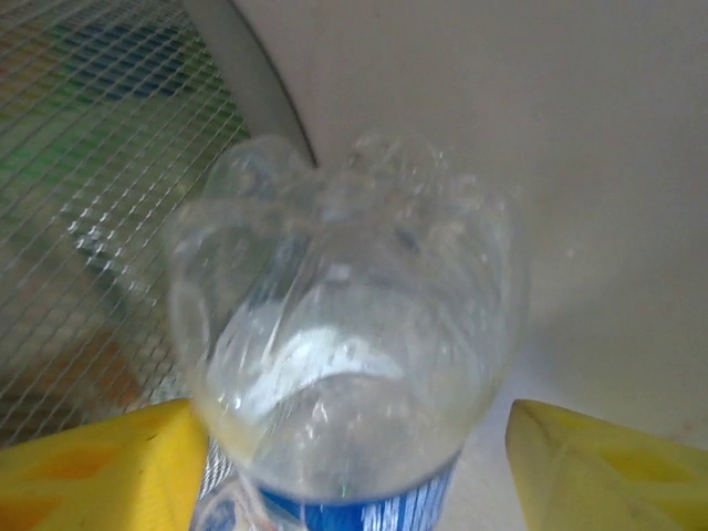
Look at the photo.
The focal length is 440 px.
- So how far away from us is the spot at <431, 102> in this picture?
- 3.6 inches
- Give me the depth of the spot at <412, 25>.
- 3.4 inches
- How far into the scene is the spot at <154, 468>, counting from the camera?
- 2.8 inches
- Find the depth of the spot at <524, 156>.
- 3.2 inches
- Measure the straight-line distance from the spot at <512, 18> to the spot at <392, 412>.
- 2.8 inches
